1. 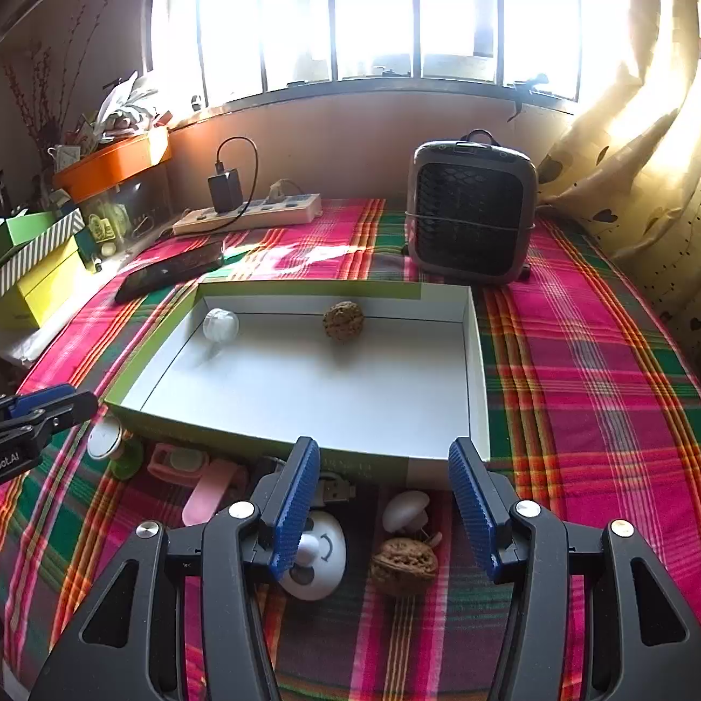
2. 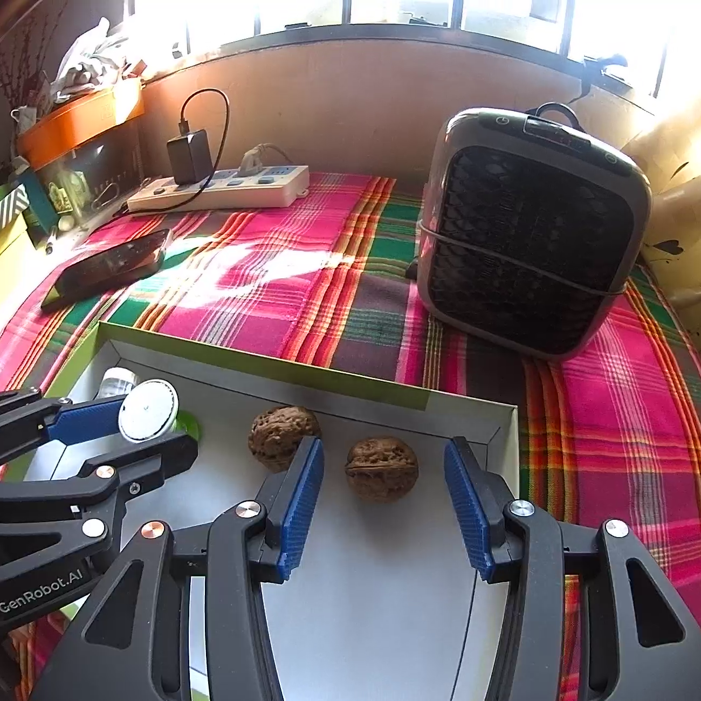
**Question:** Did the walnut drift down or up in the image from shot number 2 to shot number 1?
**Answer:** up

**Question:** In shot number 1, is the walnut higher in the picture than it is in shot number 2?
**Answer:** yes

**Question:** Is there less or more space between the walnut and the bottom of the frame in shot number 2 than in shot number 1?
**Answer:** less

